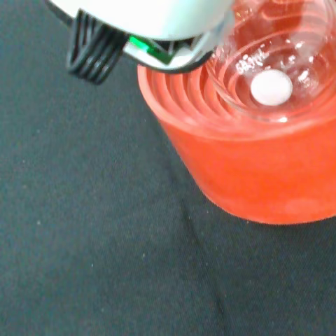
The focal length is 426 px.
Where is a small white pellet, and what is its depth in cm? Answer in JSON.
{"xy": [271, 88], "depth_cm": 14.4}
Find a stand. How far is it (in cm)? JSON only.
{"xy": [300, 176], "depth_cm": 13.2}
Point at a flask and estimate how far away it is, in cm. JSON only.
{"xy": [281, 64], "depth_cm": 14.6}
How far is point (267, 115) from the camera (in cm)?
14.7
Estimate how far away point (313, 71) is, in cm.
14.4
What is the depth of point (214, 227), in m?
0.166
